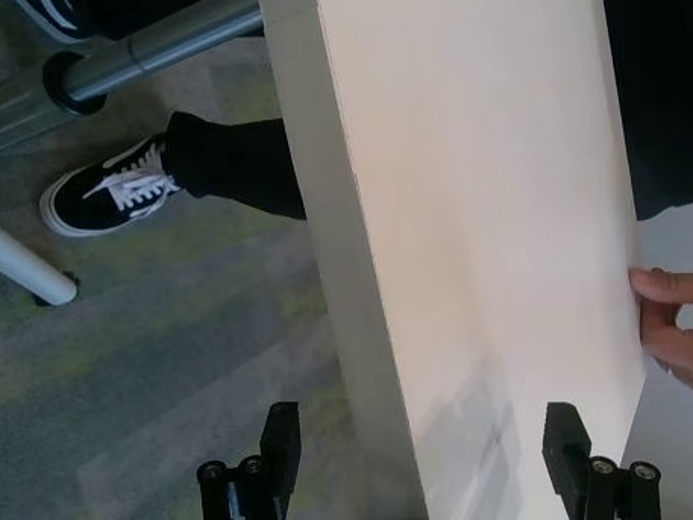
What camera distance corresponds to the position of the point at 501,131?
8.52 inches

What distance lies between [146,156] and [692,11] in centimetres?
75.8

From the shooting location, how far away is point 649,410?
4.378 feet

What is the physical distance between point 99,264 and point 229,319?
28.3cm

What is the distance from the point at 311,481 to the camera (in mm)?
1301

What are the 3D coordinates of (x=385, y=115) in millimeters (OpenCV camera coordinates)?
(10, -36, 148)

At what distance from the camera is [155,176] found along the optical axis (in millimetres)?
934

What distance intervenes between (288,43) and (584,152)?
0.239 m

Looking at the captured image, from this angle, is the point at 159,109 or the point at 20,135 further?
the point at 159,109

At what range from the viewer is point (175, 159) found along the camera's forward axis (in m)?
0.928

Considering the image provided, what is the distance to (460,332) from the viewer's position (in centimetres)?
17.2

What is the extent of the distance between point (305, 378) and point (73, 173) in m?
0.651

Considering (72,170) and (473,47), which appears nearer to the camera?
(473,47)

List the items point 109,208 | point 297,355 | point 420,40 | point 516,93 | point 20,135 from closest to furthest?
point 420,40 < point 516,93 < point 20,135 < point 109,208 < point 297,355

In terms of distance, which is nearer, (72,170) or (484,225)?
(484,225)

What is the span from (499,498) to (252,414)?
104.7cm

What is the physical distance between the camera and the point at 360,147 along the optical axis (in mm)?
137

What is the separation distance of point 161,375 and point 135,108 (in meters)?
0.455

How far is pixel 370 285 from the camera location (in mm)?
140

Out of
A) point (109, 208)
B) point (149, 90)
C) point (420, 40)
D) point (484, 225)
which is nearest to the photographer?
point (420, 40)

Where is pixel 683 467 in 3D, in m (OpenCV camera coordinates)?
(0.775, 0.479, 1.327)

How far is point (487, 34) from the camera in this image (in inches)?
8.40

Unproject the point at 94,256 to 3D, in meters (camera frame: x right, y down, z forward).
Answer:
(-0.389, -0.005, 0.949)
